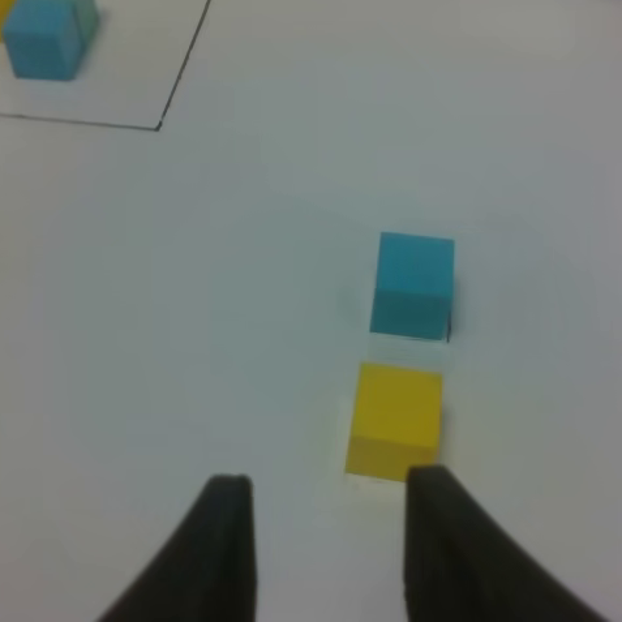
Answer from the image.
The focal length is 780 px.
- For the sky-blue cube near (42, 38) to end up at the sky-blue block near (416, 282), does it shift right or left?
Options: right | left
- right
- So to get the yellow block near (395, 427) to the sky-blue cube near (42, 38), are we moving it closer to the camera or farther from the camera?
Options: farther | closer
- farther
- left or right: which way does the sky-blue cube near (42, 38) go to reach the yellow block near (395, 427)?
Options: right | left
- right
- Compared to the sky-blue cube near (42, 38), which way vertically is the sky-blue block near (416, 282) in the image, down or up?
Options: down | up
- down
